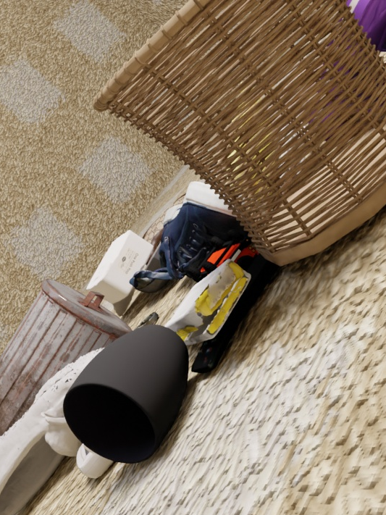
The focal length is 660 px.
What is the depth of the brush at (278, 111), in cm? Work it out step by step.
Edges: (269, 48), (269, 188)
Physical span across the view ≈ 19.9 cm
Span in pixels = 188 - 48 = 140 px
Depth = focal length · physical span / span in pixels = 660 · 19.9 / 140 = 93.8 cm
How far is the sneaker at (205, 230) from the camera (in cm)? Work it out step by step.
Edges: (129, 282), (251, 242)
Physical span across the view ≈ 15.9 cm
Span in pixels = √((251 - 129)² + (282 - 242)²) = 128 px
Depth = focal length · physical span / span in pixels = 660 · 15.9 / 128 = 82.0 cm
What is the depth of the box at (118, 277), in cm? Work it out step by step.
Edges: (142, 237), (105, 301)
Physical span across the view ≈ 12.7 cm
Span in pixels = √((142 - 105)² + (301 - 237)²) = 74 px
Depth = focal length · physical span / span in pixels = 660 · 12.7 / 74 = 113.3 cm
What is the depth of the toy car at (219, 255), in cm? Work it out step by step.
Edges: (186, 274), (254, 247)
Physical span across the view ≈ 7.5 cm
Span in pixels = √((254 - 186)² + (274 - 247)²) = 73 px
Depth = focal length · physical span / span in pixels = 660 · 7.5 / 73 = 67.8 cm
